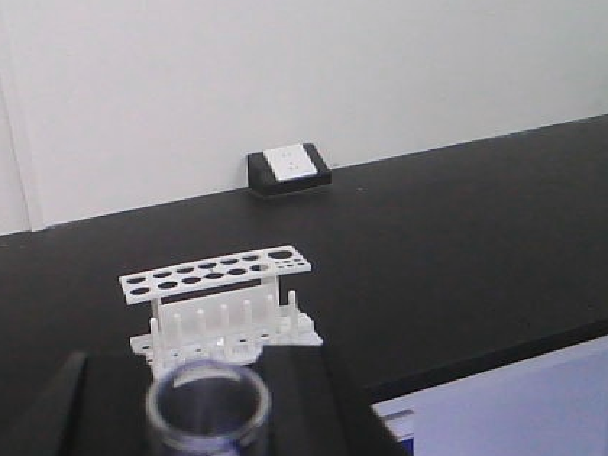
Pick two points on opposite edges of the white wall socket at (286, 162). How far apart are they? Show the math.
Real size ≈ 8.3 cm
Endpoints: (270, 167), (309, 157)
Size in pixels = √((309 - 270)² + (167 - 157)²) = 40 px
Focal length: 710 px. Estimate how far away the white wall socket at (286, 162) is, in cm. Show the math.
Depth = focal length × real size / size in pixels = 710 × 8.3 / 40 = 147.3 cm
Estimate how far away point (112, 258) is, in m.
1.16
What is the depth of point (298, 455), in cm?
9.1
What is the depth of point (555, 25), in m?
1.58
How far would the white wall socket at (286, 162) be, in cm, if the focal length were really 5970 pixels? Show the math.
Depth = focal length × real size / size in pixels = 5970 × 8.3 / 40 = 1238.8 cm
